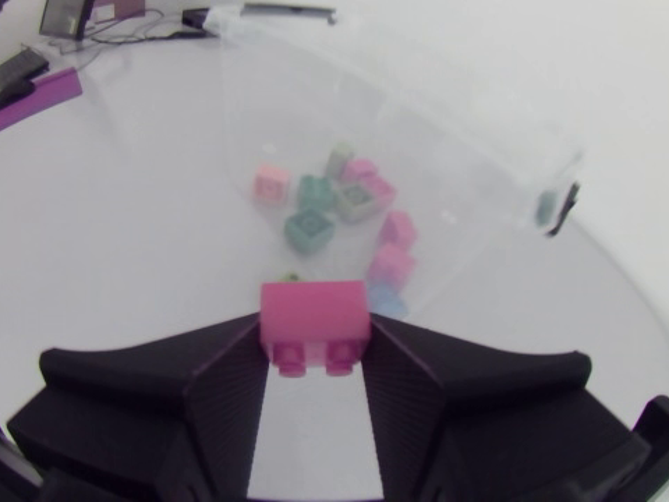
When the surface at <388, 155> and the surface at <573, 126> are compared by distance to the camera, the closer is the surface at <388, 155>.
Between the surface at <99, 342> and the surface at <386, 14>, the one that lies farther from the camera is the surface at <386, 14>.
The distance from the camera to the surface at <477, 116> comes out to 24.2 cm.
